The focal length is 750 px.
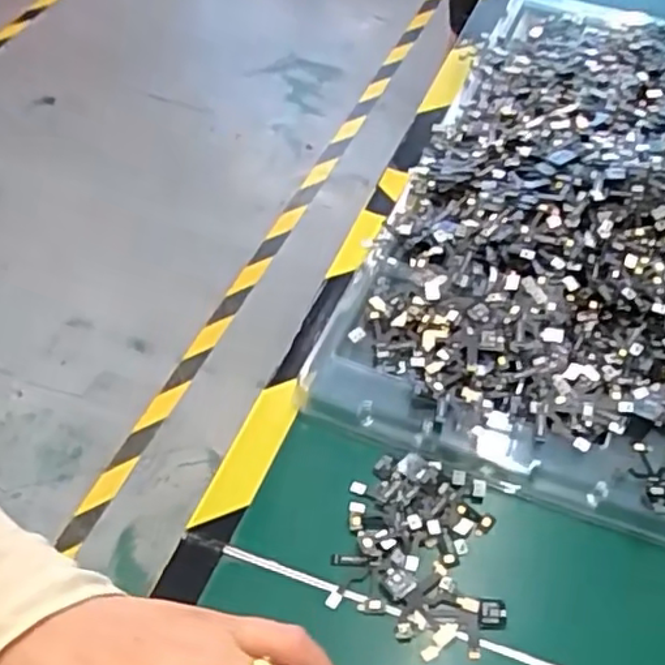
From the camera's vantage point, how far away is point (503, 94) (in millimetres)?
473

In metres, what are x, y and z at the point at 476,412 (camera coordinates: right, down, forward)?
(0.063, 0.036, 0.320)

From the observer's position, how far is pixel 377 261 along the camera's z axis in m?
0.381

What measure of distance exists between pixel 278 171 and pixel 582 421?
148.7 cm

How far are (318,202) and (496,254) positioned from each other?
1.335 meters

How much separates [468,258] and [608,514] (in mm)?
138

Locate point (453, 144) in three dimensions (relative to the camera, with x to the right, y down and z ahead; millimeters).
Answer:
(69, -103, 436)

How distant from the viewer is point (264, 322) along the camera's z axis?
1.408m

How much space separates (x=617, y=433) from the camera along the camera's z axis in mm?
312

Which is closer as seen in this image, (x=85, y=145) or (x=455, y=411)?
(x=455, y=411)

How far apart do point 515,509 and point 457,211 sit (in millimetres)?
160

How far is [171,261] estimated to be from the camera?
1.606 metres

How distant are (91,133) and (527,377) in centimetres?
168.7

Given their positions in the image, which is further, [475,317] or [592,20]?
[592,20]

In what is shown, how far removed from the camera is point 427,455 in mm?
314

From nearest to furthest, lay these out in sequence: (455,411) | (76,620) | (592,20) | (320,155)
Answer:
(76,620) → (455,411) → (592,20) → (320,155)

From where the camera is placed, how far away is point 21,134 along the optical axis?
1816 mm

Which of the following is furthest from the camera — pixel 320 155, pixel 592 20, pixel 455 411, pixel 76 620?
pixel 320 155

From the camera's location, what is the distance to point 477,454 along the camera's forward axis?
31.1 cm

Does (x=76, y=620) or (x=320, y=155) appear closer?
(x=76, y=620)

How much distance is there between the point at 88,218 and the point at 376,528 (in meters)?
1.524

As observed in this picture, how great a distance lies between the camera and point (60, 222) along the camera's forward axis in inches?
65.86

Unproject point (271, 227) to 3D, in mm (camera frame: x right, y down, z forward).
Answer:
(-124, -211, 1619)
